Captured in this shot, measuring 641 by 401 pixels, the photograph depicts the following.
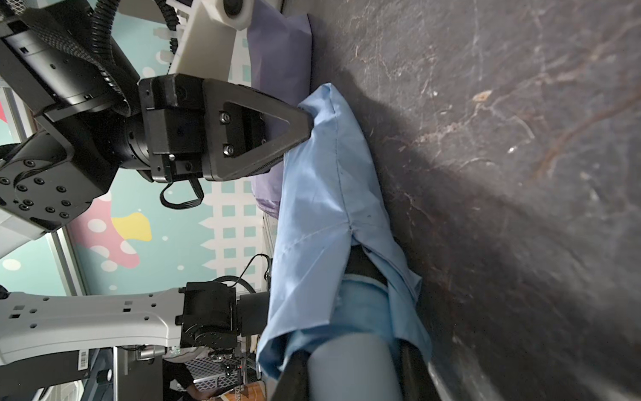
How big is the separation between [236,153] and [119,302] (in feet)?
1.060

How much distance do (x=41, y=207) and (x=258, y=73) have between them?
0.213m

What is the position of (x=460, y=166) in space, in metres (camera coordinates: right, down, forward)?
(0.051, -0.011, 0.099)

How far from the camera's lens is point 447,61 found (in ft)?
0.349

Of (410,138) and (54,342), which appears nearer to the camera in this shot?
(410,138)

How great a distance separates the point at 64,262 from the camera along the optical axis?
2.196 feet

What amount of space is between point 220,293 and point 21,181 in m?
0.264

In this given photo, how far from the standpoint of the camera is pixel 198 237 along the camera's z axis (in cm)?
74.9

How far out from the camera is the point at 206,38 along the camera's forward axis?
8.58 inches

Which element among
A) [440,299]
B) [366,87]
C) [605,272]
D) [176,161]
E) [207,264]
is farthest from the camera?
[207,264]

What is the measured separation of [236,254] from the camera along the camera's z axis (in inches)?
31.40

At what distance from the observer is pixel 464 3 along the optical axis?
9.8 cm

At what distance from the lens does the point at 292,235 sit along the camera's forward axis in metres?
0.121

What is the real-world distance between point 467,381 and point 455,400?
0.011m

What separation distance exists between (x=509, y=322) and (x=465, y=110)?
0.219 feet

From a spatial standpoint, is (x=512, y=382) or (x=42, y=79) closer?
(x=512, y=382)

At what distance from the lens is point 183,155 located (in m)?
0.216

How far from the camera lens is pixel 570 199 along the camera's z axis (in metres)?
0.064

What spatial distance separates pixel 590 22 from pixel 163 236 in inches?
31.57

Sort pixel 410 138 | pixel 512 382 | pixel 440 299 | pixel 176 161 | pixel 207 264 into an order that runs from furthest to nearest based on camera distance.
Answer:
pixel 207 264 → pixel 176 161 → pixel 410 138 → pixel 440 299 → pixel 512 382

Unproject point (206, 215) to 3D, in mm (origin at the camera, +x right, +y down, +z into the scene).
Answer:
(-272, 35, 730)

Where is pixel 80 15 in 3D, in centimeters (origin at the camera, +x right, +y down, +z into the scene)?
(-16.2, -11.7, 21.7)

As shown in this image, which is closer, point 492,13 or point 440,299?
point 492,13
